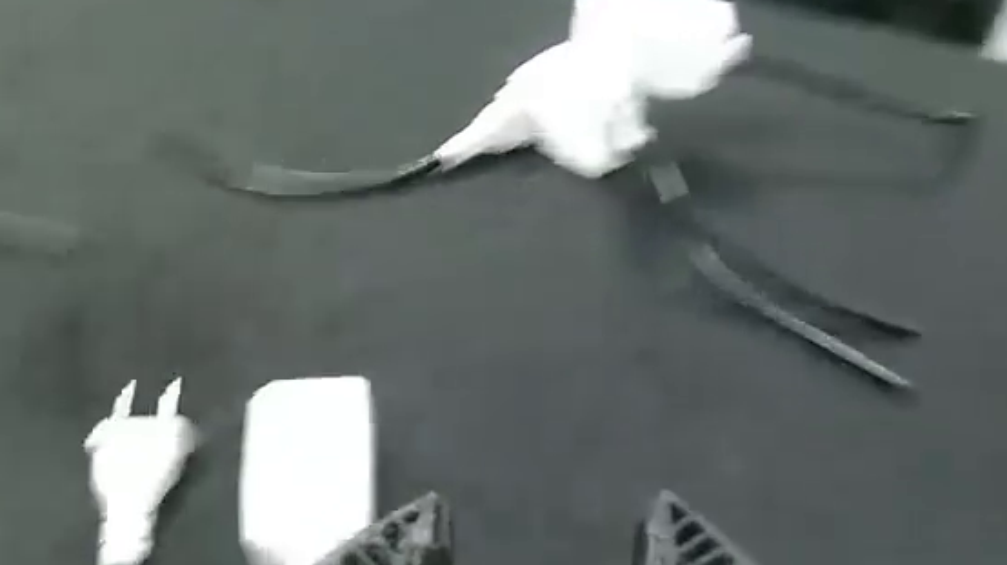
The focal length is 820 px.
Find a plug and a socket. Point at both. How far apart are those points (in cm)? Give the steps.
Plug: pixel (133, 467), depth: about 22.4 cm
Socket: pixel (308, 467), depth: about 21.0 cm
Difference in the image plane: about 5.0 cm
Depth difference = 22.4 - 21.0 = 1.4 cm
Total distance = sqrt(difference in the image plane^2 + depth difference^2) = sqrt(5.0^2 + 1.4^2) = 5.2 cm
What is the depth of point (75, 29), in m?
0.37
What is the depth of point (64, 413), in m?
0.24
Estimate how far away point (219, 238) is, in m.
0.28
